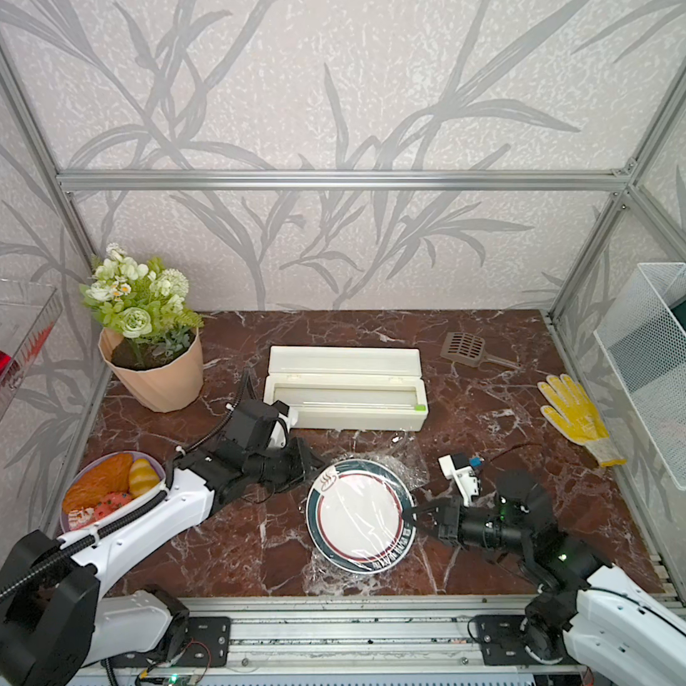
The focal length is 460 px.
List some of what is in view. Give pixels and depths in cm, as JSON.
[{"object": "beige flower pot", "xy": [174, 385], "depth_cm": 91.7}, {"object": "brown slotted spatula", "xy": [468, 349], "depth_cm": 112.2}, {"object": "yellow work glove", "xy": [575, 416], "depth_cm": 102.4}, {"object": "white green artificial flowers", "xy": [139, 304], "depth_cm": 85.6}, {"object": "aluminium front rail", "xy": [317, 634], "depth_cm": 76.3}]
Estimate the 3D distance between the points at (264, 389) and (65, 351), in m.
0.464
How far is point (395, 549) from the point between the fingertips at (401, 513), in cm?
5.7
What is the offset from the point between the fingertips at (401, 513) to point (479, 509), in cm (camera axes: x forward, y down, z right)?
-6.2, -2.7, 10.7
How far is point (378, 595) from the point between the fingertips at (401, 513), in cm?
16.5
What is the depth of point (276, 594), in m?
0.799
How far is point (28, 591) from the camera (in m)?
0.462
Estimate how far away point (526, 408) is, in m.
1.043
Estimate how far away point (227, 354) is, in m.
1.148
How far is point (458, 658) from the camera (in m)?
0.741
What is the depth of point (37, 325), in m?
0.723
